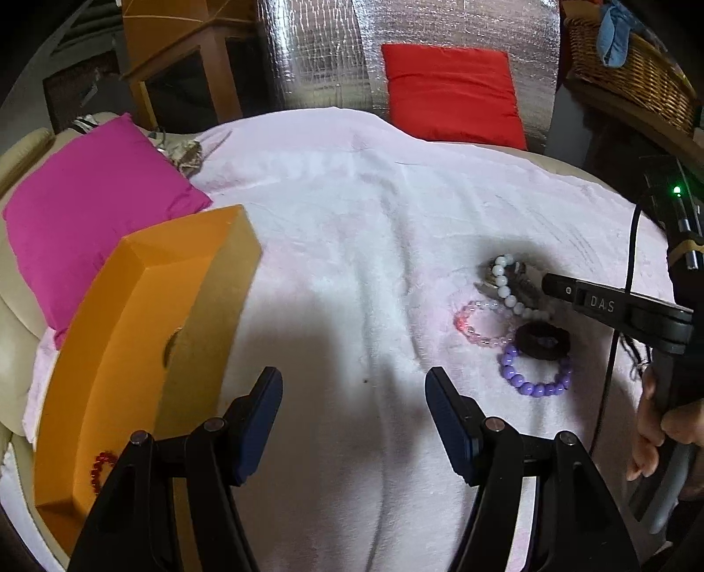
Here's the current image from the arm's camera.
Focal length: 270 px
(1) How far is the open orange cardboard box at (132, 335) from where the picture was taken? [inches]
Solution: Somewhere near 8.7in.
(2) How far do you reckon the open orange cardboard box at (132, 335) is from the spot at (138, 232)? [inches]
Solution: About 4.8in.
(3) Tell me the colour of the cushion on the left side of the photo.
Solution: The cushion on the left is bright pink.
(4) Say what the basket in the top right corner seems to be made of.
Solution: It seems to be made of woven wicker.
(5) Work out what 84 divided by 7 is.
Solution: It's 12.
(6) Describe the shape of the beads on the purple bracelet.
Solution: Round, like small balls.
